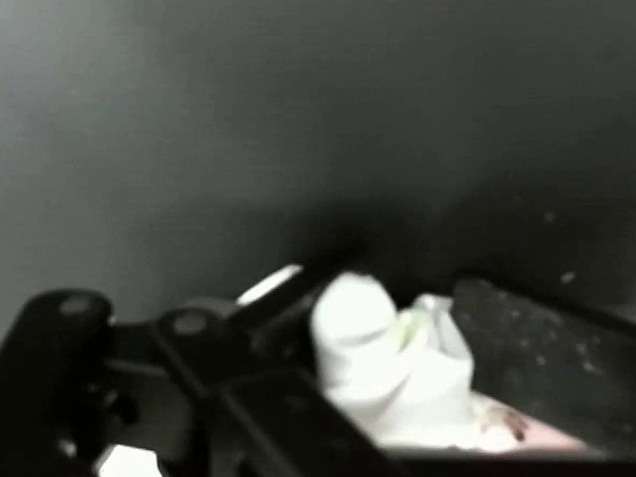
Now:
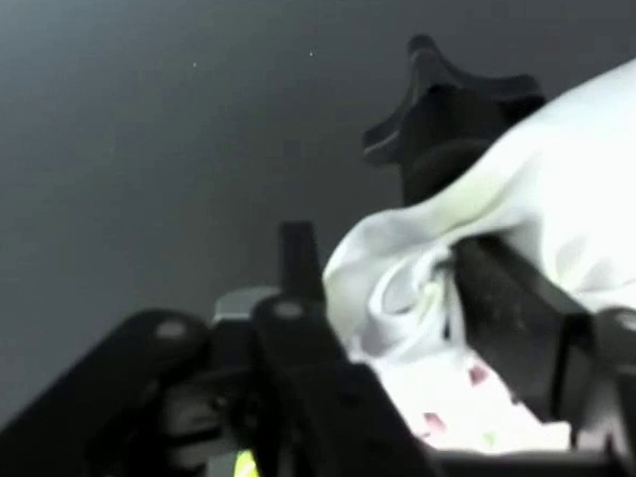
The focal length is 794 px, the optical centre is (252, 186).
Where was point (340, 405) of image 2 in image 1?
on the gripper
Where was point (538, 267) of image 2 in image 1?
moved
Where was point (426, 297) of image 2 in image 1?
moved
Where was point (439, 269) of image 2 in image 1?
moved
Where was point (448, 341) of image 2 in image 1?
moved
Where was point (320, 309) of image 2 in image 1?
on the gripper
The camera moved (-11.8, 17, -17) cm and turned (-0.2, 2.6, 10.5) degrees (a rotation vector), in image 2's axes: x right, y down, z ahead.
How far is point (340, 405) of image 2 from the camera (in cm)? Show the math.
Match in image 1: it moves with the camera, so can't triangulate
Depth ≈ 9.5 cm
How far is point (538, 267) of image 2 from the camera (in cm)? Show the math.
Match in image 1: it moved, so can't triangulate
Depth ≈ 15.4 cm
